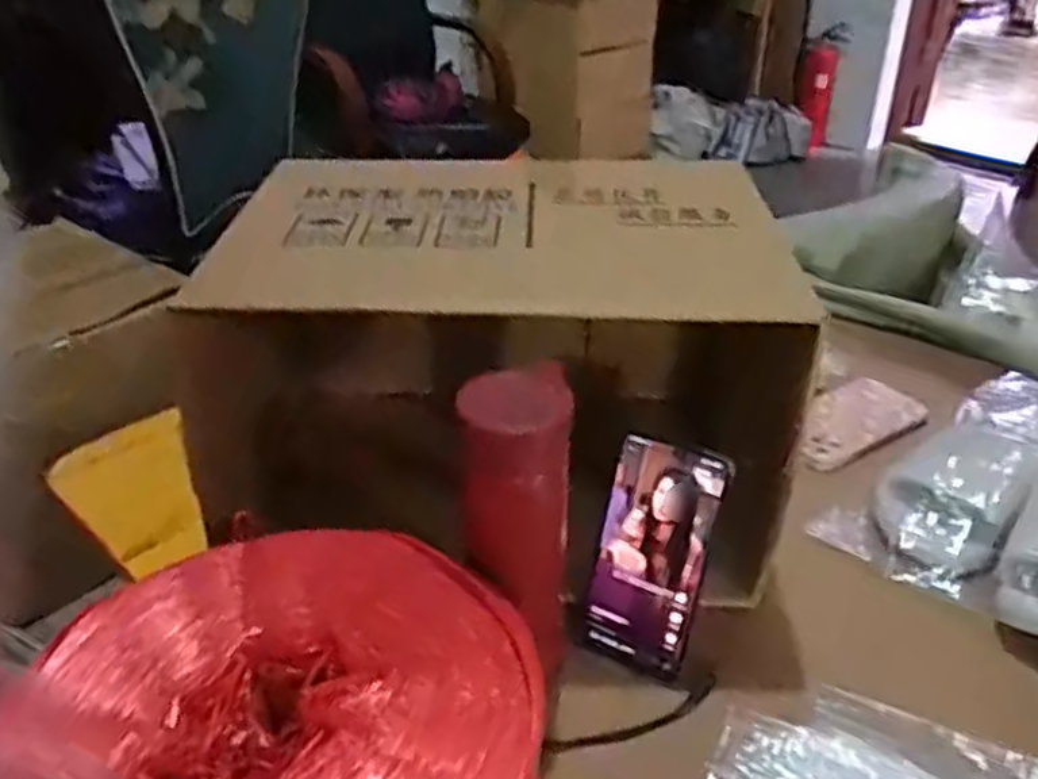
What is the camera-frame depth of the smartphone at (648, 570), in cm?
61.4
